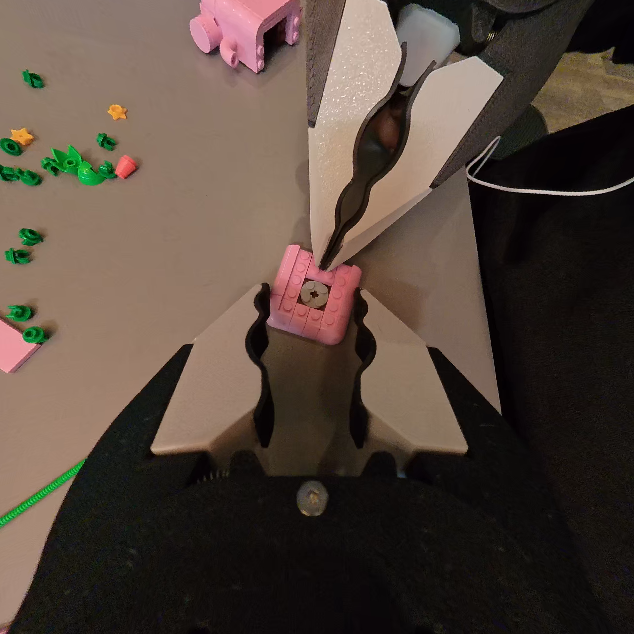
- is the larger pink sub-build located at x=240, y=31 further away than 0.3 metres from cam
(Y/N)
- N
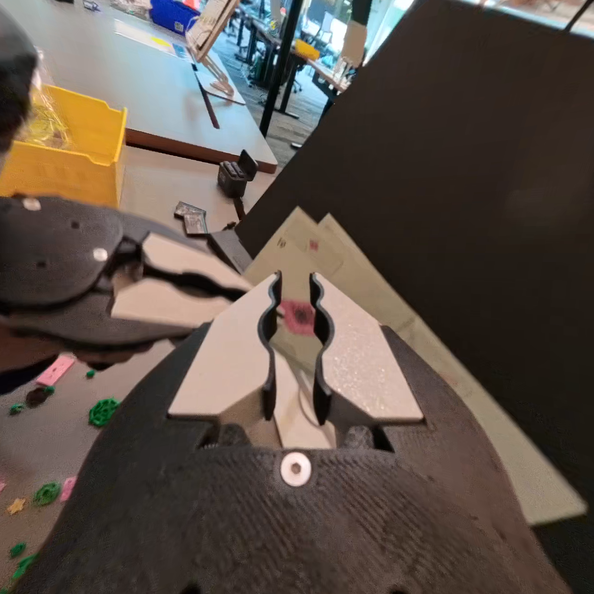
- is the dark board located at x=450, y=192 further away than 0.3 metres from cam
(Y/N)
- N
